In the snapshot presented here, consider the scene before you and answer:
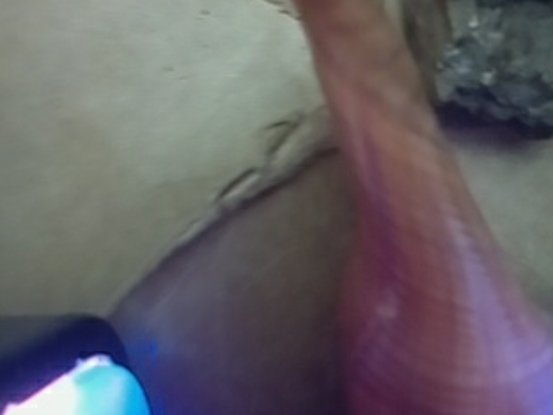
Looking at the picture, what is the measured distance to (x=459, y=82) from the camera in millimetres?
64

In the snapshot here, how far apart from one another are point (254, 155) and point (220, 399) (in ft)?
0.115

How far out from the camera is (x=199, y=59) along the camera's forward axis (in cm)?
8.2

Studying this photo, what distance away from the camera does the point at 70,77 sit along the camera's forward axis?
83mm

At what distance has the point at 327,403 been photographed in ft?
0.281

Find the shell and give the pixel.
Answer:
(408, 281)

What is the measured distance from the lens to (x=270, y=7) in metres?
0.080

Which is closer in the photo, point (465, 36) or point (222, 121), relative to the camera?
point (465, 36)

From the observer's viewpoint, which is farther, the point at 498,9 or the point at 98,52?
the point at 98,52

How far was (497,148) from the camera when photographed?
0.266ft

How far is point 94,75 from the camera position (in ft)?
0.271

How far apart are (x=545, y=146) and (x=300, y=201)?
36 mm

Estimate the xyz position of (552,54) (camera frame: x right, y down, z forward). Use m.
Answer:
(0.031, -0.017, 0.061)

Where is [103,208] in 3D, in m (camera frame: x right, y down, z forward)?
(-0.024, 0.000, 0.085)

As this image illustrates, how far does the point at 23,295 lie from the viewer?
0.285 feet

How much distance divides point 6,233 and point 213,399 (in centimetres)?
3.8
